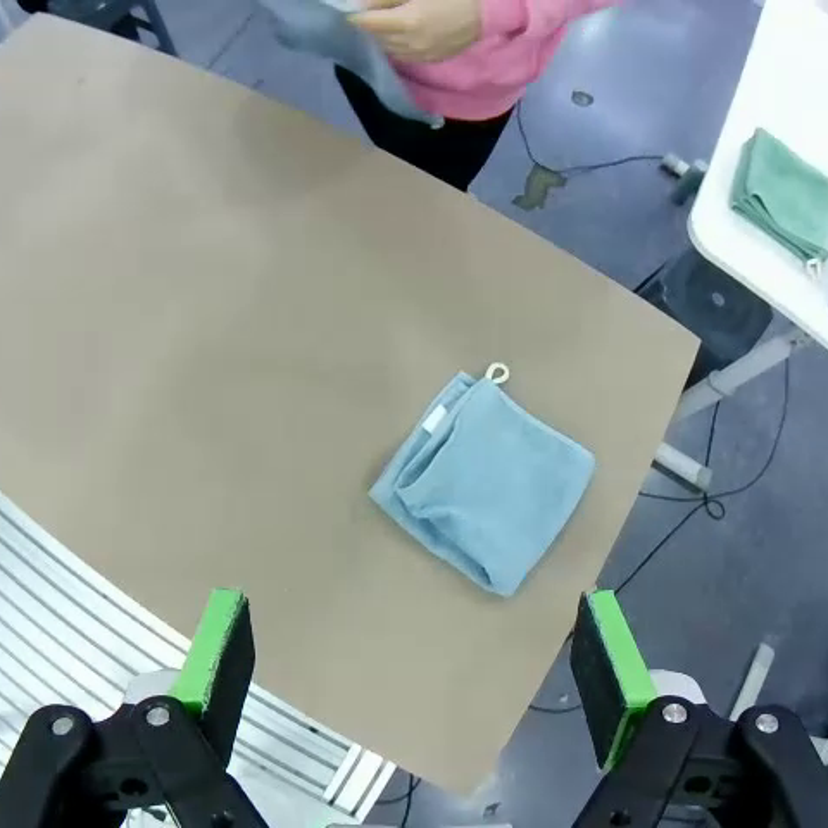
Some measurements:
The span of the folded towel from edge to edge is 18.1 cm.
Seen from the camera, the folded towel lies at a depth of 61.1 cm.
